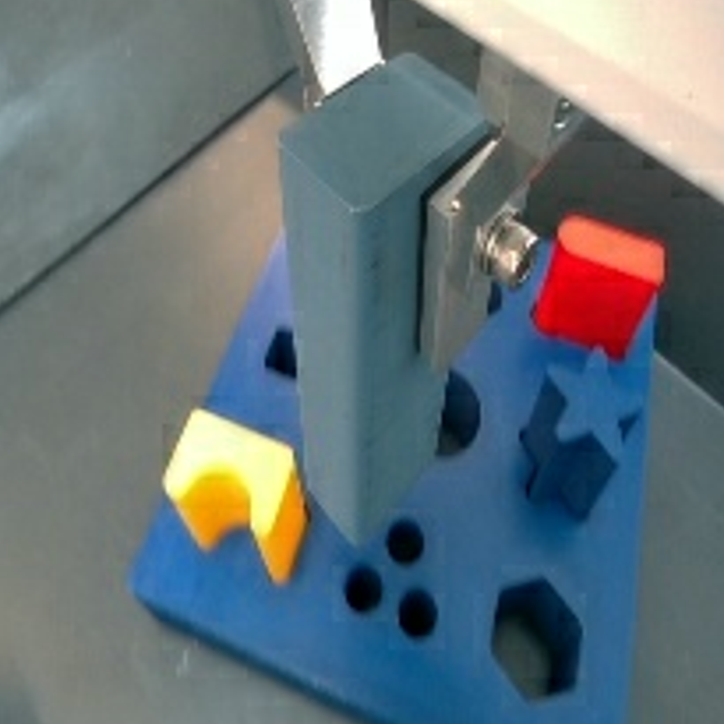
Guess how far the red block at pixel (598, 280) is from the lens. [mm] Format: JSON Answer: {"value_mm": 278}
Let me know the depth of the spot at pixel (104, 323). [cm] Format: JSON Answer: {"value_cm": 38.7}
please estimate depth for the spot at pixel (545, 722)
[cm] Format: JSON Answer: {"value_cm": 22.9}
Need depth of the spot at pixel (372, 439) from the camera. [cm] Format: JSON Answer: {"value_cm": 14.9}
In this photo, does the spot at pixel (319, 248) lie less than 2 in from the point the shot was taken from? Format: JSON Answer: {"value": false}
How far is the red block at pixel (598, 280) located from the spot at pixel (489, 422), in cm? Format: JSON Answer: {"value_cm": 7.7}
